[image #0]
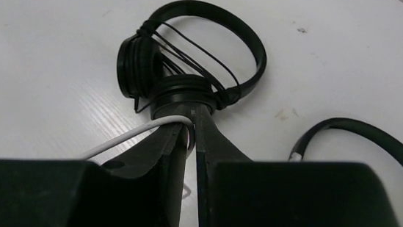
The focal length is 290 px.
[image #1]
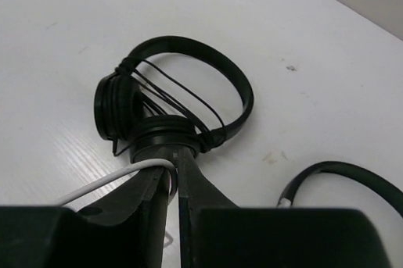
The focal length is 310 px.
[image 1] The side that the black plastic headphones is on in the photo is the left.
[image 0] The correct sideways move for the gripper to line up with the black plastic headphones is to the left.
